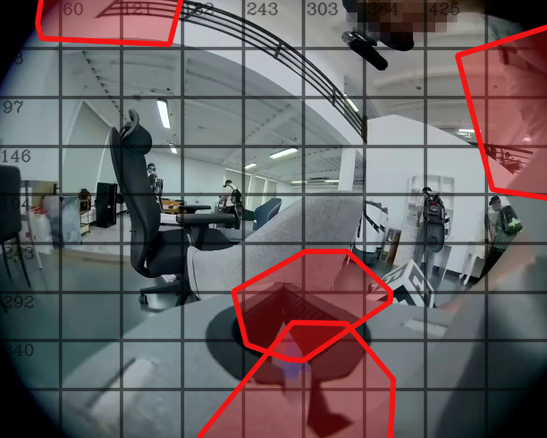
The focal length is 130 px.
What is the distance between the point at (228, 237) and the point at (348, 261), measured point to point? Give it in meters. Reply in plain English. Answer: My estimate is 1.86 m.
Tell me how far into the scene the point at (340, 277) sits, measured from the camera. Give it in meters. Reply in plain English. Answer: About 1.54 m from the camera.
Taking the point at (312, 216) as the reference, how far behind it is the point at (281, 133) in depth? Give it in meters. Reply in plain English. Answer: By about 2.91 m.
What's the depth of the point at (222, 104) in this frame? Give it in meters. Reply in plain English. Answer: 2.11 m, roughly.
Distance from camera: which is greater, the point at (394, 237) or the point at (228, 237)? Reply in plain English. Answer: The point at (394, 237) is further away.
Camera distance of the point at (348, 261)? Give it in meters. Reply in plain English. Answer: Roughly 1.95 m from the viewpoint.
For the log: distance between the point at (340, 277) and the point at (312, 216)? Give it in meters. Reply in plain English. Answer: It's about 1.75 m.
